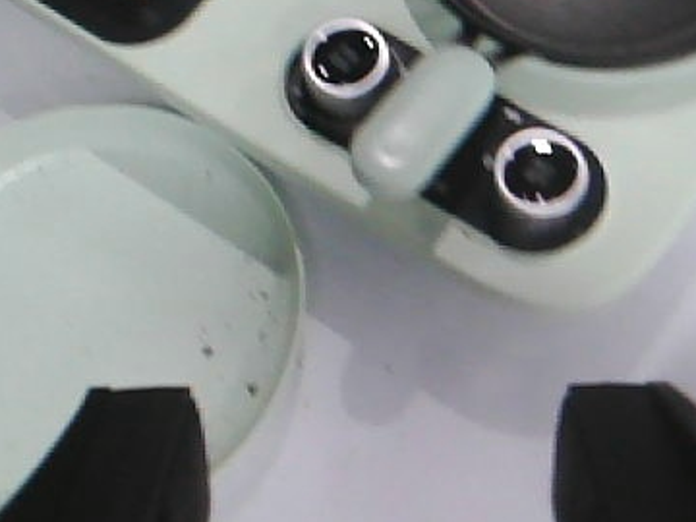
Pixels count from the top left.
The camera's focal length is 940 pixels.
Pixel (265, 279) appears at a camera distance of 15.7 in.
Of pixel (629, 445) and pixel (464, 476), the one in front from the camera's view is pixel (629, 445).
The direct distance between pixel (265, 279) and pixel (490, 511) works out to 5.1 in.
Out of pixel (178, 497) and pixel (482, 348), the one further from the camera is pixel (482, 348).
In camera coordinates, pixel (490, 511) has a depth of 14.7 in.
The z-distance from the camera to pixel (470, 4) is 13.9 in.
